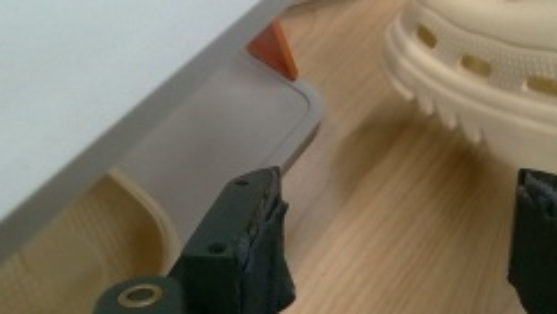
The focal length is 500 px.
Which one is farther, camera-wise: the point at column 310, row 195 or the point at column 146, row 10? point at column 310, row 195
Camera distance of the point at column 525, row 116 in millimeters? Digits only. 244
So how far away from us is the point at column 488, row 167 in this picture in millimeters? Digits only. 344
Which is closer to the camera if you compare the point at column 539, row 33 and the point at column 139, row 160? point at column 539, row 33
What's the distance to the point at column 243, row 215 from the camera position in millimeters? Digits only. 88
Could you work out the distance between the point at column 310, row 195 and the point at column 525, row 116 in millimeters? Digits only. 131
